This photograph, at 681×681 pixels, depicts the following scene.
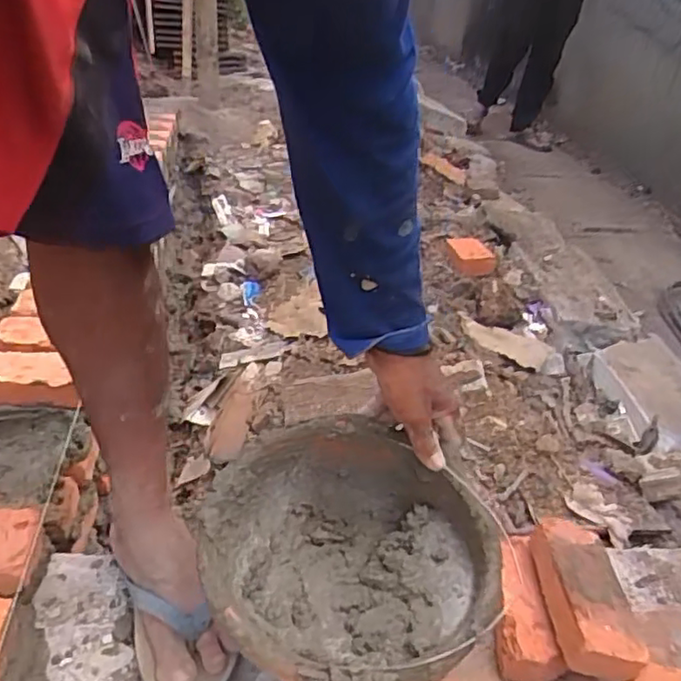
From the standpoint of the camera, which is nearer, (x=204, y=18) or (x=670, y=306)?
(x=670, y=306)

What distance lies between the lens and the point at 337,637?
54.2 centimetres

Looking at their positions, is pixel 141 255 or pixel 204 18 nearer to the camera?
pixel 141 255

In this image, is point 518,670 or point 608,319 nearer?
point 518,670

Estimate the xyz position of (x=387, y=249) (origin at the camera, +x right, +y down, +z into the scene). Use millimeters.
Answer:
(39, -74, 520)

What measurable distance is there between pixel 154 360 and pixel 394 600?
329 millimetres

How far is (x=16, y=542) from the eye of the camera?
663 mm

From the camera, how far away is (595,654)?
608 millimetres

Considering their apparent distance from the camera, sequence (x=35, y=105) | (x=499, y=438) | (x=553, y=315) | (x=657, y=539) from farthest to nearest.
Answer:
(x=553, y=315) → (x=499, y=438) → (x=657, y=539) → (x=35, y=105)

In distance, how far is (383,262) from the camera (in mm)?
523

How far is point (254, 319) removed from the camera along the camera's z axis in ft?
4.60

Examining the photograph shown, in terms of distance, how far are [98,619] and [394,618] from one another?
338 millimetres

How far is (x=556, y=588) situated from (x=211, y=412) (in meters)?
0.69

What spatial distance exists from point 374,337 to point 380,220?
104 mm

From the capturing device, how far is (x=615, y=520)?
0.94 metres

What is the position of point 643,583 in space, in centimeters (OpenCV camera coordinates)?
(39.0, 31.3, 82.0)

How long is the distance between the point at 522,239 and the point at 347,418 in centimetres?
144.5

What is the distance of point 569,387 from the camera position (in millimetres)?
1284

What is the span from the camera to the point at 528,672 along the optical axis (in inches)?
25.50

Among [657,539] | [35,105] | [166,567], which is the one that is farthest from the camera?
[657,539]

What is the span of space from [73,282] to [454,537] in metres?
0.44

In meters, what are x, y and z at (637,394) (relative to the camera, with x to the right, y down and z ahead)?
(0.579, 0.105, 1.244)

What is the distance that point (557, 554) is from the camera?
2.300 ft
